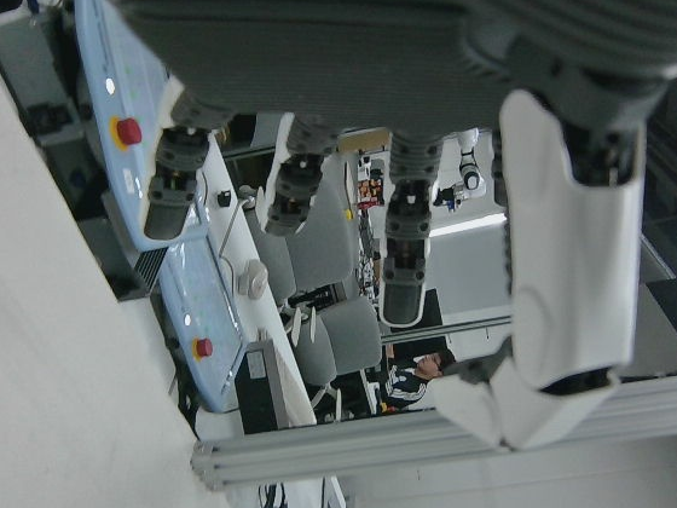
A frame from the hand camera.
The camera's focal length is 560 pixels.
Find the depth of the spot at (x=219, y=448). (in inches) A rough figure will do.
Maybe 27 in.
Camera-wise, the spot at (x=38, y=114) or the spot at (x=574, y=198), which is closer?
The spot at (x=574, y=198) is nearer.
Find the depth of the spot at (x=75, y=332). (in inches) A rough figure will do.
It's 20 in away.
